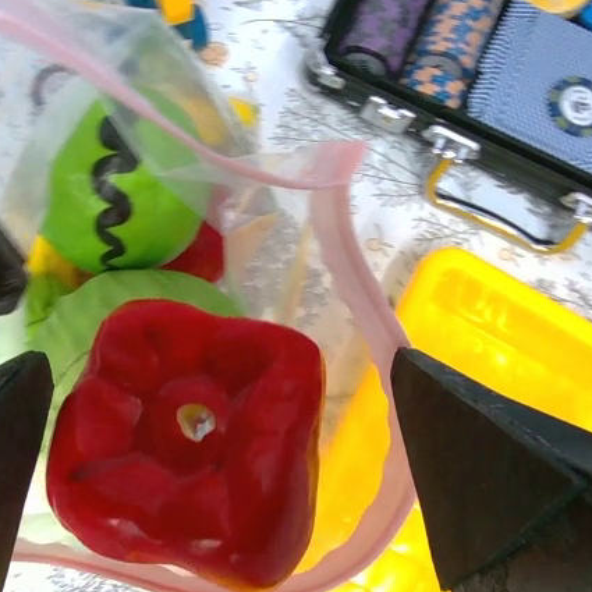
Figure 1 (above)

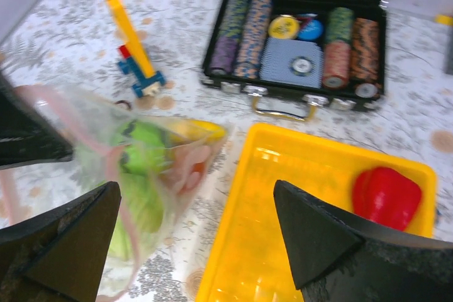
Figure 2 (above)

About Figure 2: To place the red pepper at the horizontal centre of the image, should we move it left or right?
left
